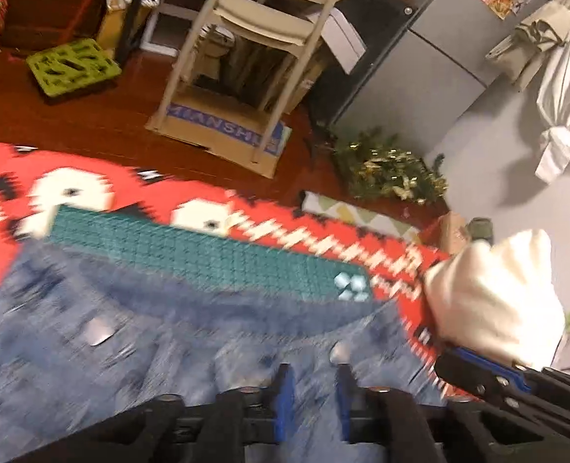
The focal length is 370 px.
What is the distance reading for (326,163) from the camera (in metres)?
1.49

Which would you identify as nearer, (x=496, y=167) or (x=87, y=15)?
(x=87, y=15)

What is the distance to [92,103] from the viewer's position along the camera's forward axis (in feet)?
3.65

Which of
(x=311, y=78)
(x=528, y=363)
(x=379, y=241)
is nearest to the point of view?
(x=528, y=363)

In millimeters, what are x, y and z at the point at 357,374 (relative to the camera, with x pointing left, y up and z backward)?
(-57, -112, -269)

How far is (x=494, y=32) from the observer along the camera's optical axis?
1.17 meters

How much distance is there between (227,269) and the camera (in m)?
0.30

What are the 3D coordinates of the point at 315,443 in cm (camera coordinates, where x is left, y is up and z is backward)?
(-1.8, -14.1, -21.5)

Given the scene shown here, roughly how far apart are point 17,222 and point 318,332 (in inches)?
10.27

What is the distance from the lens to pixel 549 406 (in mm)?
133

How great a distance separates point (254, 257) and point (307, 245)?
0.214 feet

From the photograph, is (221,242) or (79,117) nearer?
(221,242)

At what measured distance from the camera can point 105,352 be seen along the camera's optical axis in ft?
0.64

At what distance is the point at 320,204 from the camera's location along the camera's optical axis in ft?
4.13

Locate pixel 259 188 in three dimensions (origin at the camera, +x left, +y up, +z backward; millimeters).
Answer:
(86, 142, -1202)

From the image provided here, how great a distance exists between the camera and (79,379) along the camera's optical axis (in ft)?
0.59

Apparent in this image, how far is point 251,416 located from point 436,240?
131.6 centimetres

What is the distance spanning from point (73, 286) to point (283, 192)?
3.450 ft

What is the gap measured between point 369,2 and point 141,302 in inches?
59.29

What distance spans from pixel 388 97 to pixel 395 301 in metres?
1.34

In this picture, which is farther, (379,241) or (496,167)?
(496,167)

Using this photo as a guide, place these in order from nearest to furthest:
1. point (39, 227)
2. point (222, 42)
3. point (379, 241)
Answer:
point (39, 227)
point (379, 241)
point (222, 42)

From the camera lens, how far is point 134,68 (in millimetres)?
1355
